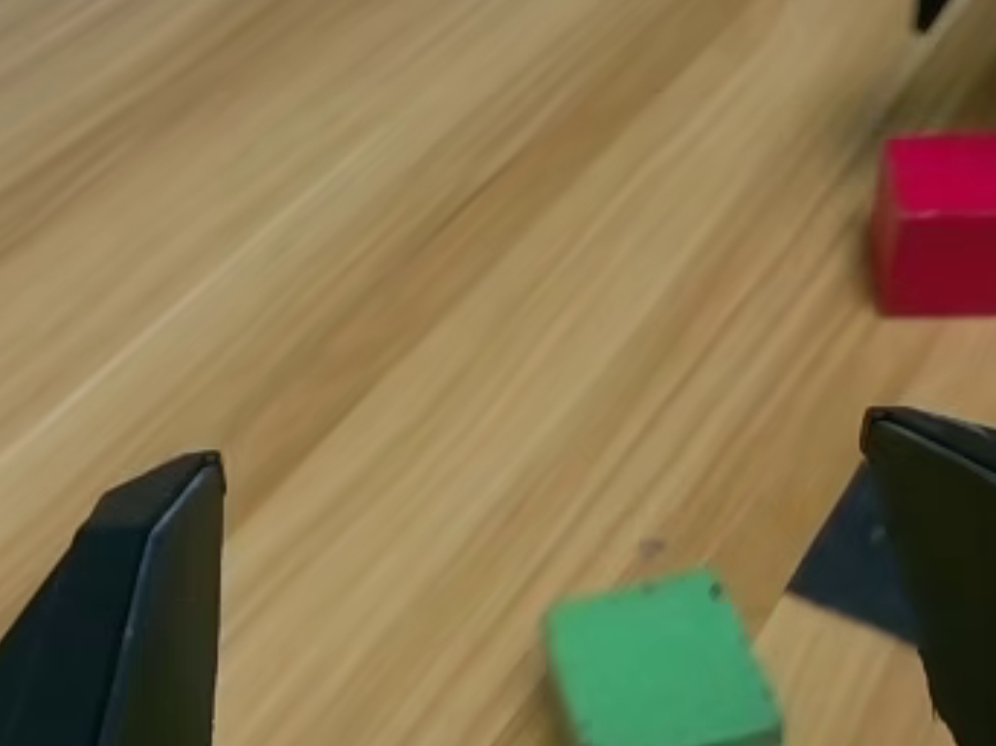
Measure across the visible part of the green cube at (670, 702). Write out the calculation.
Physical span ~ 4.2 cm
Opposite edges: (565, 731), (767, 677)
Apparent span = sqrt((767 - 565)**2 + (731 - 677)**2) = 209 px
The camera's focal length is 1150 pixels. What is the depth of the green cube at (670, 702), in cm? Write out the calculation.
Distance from the camera = focal length * physical span / apparent span = 1150 * 4.2 / 209 = 23.1 cm
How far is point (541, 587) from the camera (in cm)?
29.6
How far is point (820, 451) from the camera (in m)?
0.317
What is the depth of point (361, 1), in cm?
49.9
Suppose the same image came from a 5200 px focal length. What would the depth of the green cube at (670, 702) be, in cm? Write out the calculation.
Distance from the camera = focal length * physical span / apparent span = 5200 * 4.2 / 209 = 104.5 cm
